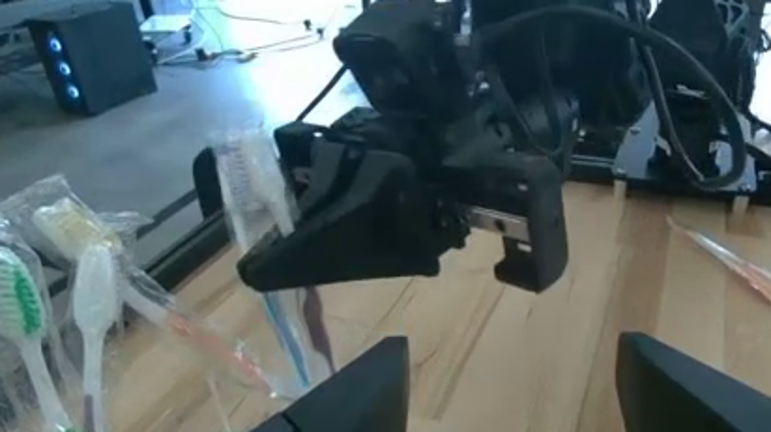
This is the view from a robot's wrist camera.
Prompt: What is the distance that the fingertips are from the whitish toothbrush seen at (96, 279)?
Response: Around 0.181 m.

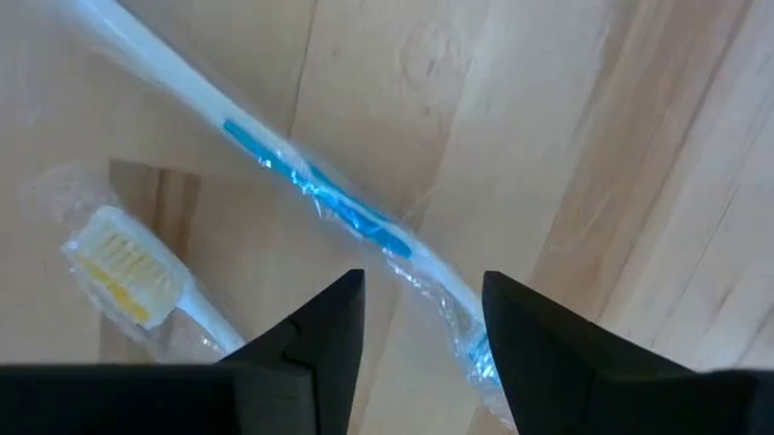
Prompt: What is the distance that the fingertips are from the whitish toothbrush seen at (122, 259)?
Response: Around 0.078 m.

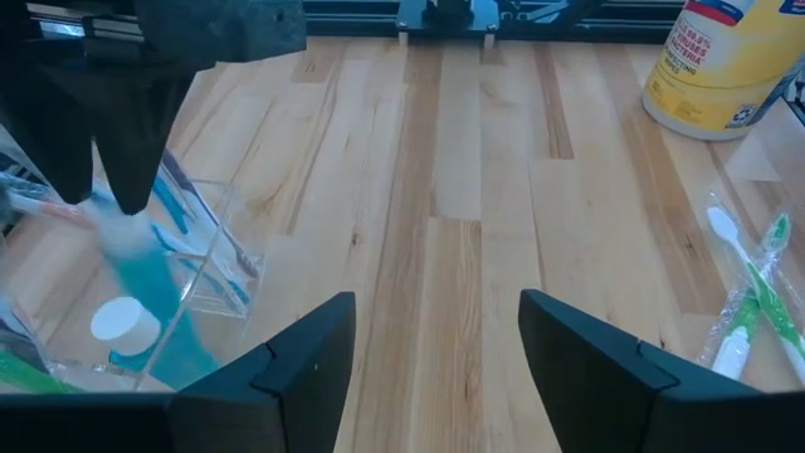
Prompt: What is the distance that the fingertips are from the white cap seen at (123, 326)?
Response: Around 0.170 m.

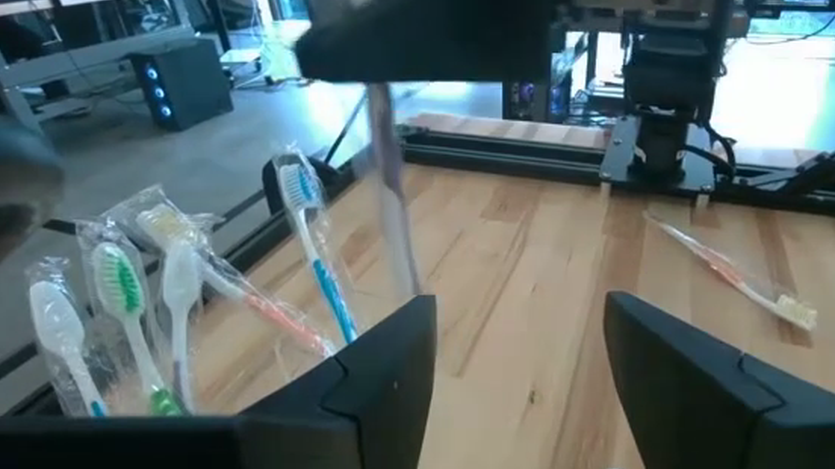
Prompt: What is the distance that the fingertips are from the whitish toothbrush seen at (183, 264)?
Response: Around 0.183 m.

